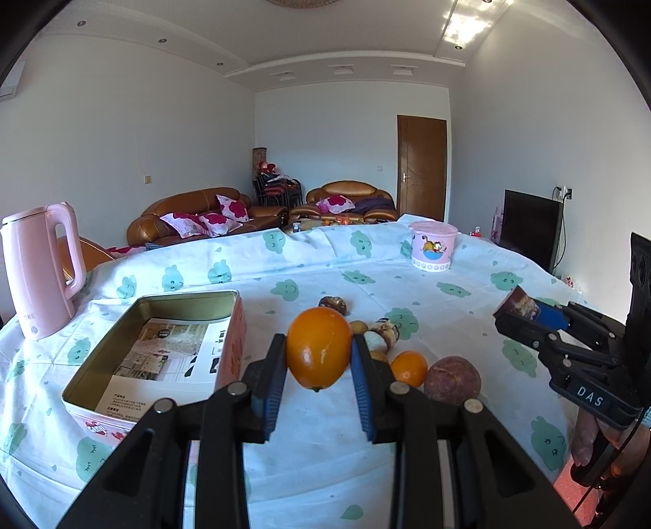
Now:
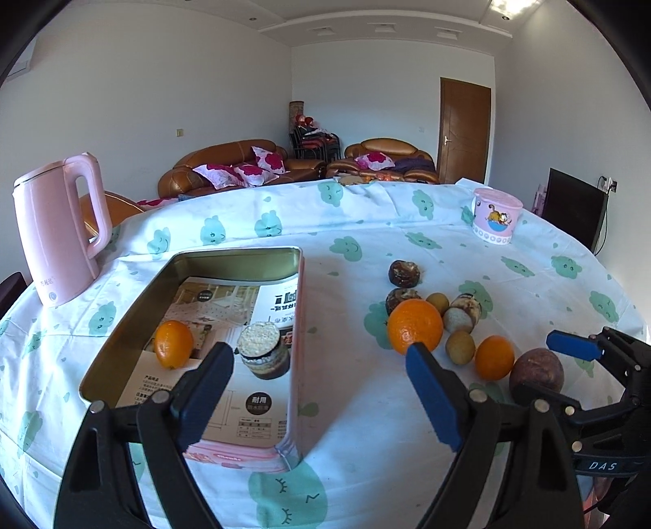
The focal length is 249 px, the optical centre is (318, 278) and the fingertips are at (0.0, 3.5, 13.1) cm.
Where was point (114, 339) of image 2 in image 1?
[88, 366]
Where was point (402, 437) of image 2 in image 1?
[314, 439]
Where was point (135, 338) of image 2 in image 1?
[106, 366]
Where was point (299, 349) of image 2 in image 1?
[231, 372]
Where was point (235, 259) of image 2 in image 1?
[188, 302]
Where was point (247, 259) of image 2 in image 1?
[198, 302]
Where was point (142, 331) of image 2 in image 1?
[112, 360]
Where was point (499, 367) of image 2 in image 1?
[411, 377]
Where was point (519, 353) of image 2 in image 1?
[432, 363]
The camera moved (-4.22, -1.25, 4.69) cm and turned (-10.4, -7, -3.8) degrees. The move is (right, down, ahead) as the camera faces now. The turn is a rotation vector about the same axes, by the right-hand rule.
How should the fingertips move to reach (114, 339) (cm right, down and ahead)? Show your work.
In image 1: (88, 366)
Lens distortion: too large to triangulate
Depth by eye ≈ 14.1 cm
Right of the camera ≈ -15.9 cm
Down from the camera ≈ 4.7 cm
From the fingertips = (right, down, depth) - fingertips = (-15.9, 4.7, 14.1) - (0.0, 3.5, 13.1) = (-15.9, 1.2, 1.0) cm
Is that point where the fingertips would close? no
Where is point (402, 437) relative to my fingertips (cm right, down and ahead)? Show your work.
In image 1: (314, 439)
Lens distortion: too large to triangulate
Depth by eye ≈ 13.0 cm
Right of the camera ≈ 5.4 cm
Down from the camera ≈ 10.3 cm
From the fingertips = (right, down, depth) - fingertips = (5.4, 10.3, 13.0) - (0.0, 3.5, 13.1) = (5.4, 6.8, -0.1) cm
Is that point where the fingertips would close? no
